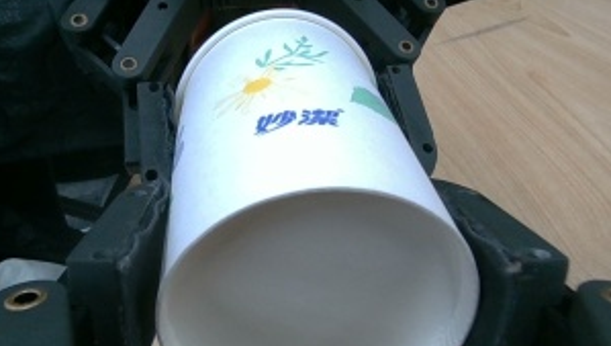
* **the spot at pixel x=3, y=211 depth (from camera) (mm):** 337
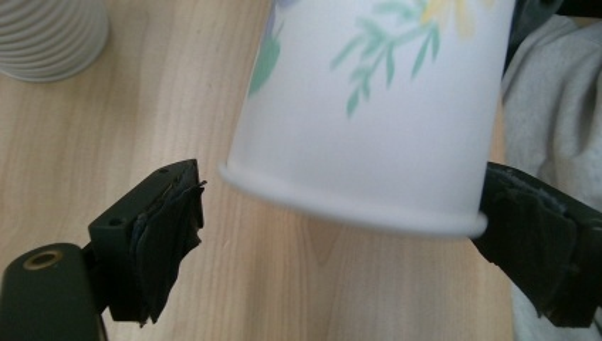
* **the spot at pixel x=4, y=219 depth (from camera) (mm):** 166
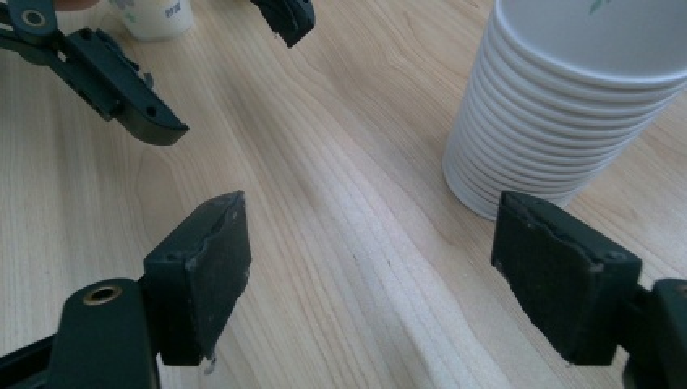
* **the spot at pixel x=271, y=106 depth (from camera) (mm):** 241
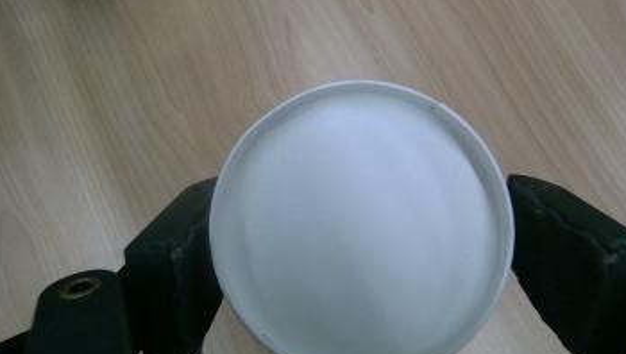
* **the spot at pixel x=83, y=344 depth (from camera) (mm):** 55
